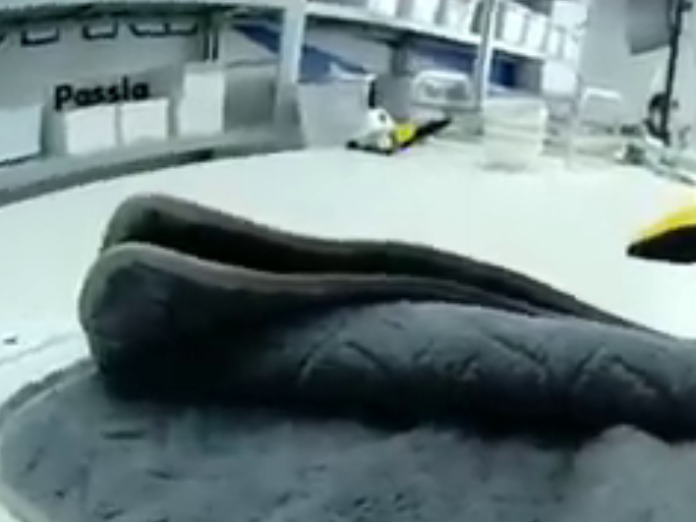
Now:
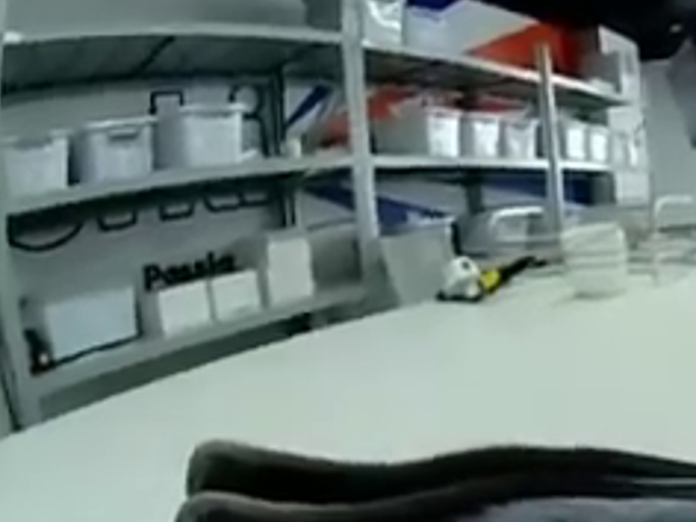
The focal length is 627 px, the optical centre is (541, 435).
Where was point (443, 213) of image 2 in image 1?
[365, 70]
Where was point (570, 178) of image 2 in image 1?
[499, 59]
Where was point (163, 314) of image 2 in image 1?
[69, 134]
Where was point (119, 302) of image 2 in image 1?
[27, 119]
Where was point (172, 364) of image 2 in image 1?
[71, 182]
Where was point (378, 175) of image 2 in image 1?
[309, 22]
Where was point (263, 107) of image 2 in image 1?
out of view
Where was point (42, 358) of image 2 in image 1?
out of view
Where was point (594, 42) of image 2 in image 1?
out of view
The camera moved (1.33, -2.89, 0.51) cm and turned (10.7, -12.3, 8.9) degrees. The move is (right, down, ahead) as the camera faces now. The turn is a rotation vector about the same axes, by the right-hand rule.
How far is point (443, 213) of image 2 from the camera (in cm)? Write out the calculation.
In image 1: (365, 70)
Lens distortion: too large to triangulate
Depth by eye ≈ 355.1 cm
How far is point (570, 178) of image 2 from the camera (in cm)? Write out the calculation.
In image 1: (499, 59)
Lens distortion: too large to triangulate
Depth by eye ≈ 446.9 cm
